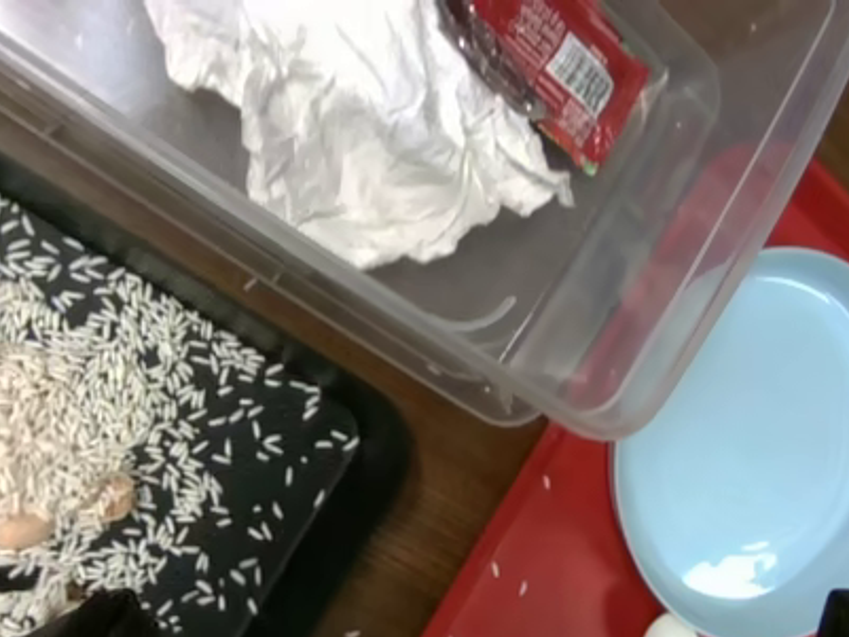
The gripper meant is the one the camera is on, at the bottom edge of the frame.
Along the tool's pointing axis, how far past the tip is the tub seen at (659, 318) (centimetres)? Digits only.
12.4

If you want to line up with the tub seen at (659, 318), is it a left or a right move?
right

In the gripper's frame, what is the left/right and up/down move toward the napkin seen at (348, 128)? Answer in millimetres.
left by 49, then up by 47

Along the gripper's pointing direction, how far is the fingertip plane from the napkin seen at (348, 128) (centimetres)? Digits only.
18.5

